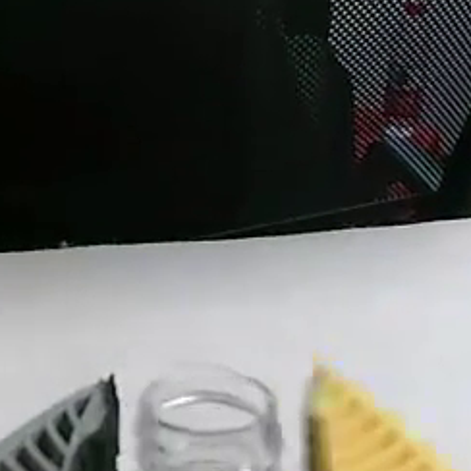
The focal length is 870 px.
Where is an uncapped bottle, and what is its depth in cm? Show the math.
Location: (209, 456)
Edges: (136, 443), (280, 443)
Apparent span = 280 - 136 = 144 px
Physical span: about 5.1 cm
Distance from the camera = focal length * physical span / apparent span = 870 * 5.1 / 144 = 30.8 cm
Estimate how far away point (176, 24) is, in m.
0.49
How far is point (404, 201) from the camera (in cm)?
60.3
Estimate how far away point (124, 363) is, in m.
0.34
